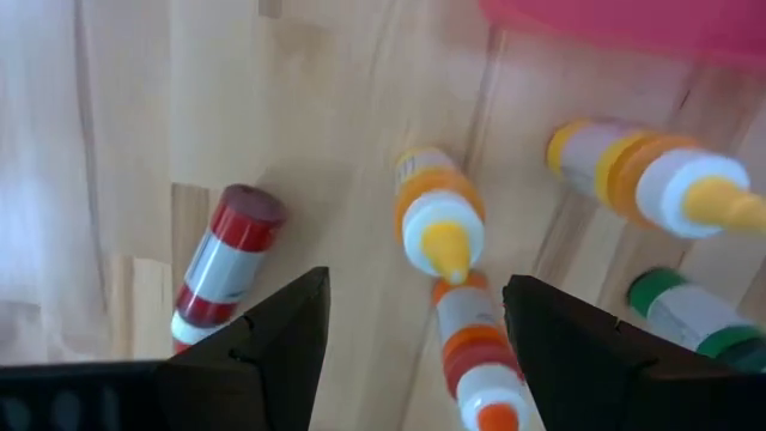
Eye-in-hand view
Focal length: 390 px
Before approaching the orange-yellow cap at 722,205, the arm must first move 0.09 meters to the right and 0.02 meters up.
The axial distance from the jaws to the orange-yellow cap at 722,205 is 0.01 meters.
